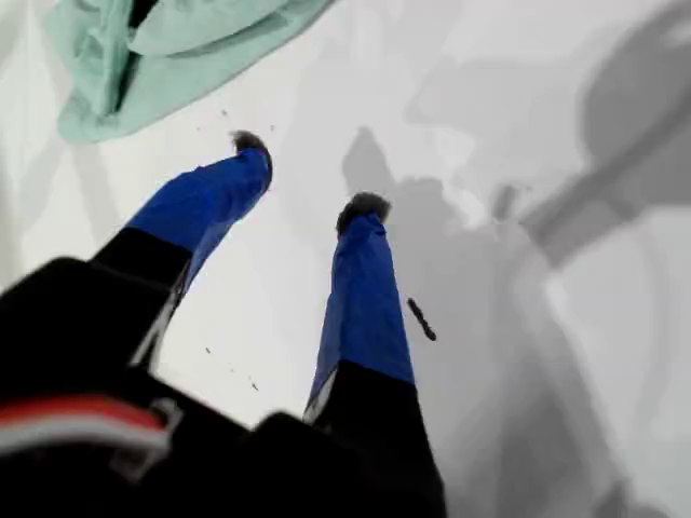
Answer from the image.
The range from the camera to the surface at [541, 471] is 0.175 meters.
